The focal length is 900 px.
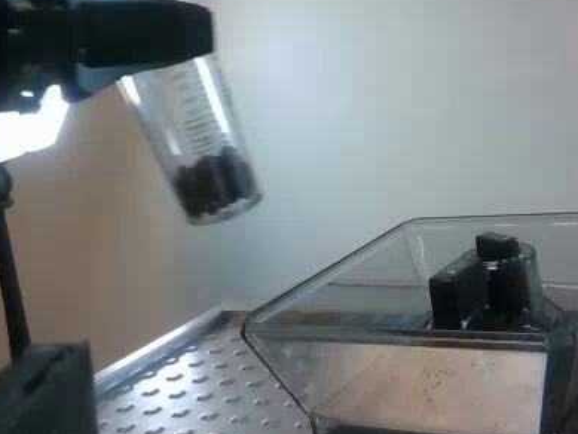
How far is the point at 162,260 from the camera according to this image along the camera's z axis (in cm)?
151.0

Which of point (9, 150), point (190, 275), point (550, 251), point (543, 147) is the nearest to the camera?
point (550, 251)

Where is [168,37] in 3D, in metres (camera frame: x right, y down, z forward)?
(-0.053, -0.080, 0.406)

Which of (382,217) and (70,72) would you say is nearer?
(70,72)

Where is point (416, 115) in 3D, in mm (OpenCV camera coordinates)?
(171, -137, 1205)

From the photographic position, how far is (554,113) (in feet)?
3.625

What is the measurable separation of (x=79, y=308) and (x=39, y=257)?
0.121 m

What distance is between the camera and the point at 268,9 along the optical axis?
1.299m

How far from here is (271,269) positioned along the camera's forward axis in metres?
1.392

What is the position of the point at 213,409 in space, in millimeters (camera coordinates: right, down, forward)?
(-35, 89, 430)

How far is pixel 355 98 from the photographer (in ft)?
4.100

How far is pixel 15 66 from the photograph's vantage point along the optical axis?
1.249ft

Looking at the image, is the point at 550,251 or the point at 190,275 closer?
the point at 550,251

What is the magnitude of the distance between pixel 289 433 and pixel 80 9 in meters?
0.197

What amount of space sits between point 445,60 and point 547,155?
18.2 cm

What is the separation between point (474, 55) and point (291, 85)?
282mm

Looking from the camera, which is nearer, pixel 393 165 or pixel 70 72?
pixel 70 72

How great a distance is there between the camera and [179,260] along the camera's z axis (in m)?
1.489

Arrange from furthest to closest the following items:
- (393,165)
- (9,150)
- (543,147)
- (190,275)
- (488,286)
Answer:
1. (190,275)
2. (393,165)
3. (543,147)
4. (9,150)
5. (488,286)

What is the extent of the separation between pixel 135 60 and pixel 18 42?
4.8 cm

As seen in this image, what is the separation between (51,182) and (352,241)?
605mm

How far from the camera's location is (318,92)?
128.1 centimetres

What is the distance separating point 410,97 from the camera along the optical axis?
1.204 meters
